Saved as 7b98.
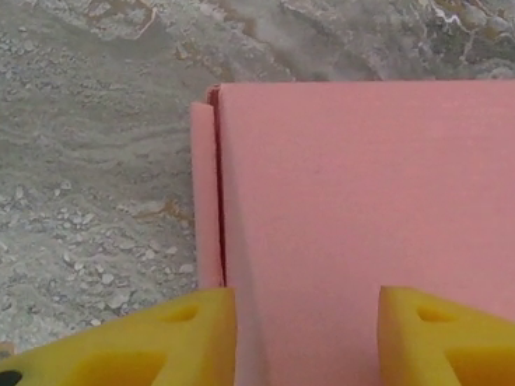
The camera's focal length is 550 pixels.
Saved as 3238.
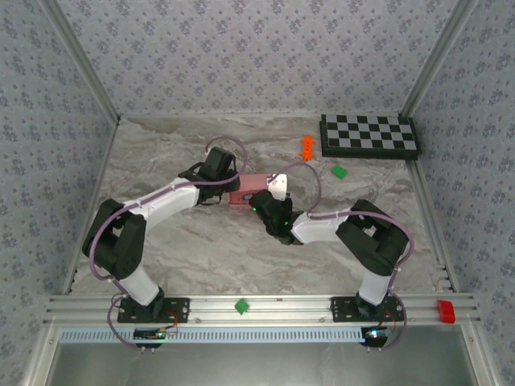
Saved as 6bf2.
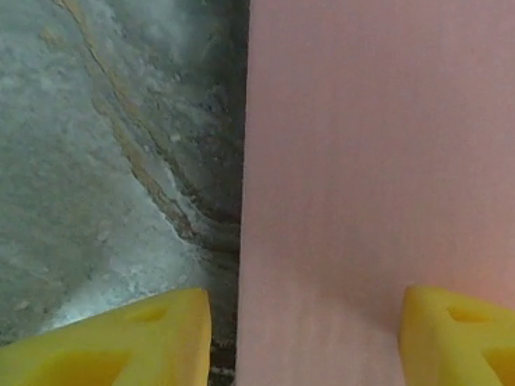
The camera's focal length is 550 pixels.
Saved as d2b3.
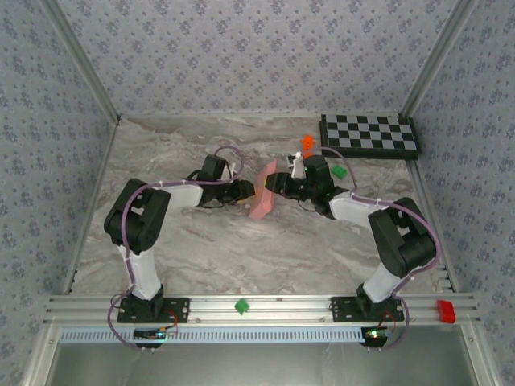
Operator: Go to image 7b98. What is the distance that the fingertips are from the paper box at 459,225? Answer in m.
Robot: about 0.048m
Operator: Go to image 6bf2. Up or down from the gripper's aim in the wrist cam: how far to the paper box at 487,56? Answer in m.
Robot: up: 0.042m
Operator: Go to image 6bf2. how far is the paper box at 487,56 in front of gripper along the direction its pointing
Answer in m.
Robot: about 0.014m
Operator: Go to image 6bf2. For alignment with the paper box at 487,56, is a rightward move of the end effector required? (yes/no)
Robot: yes
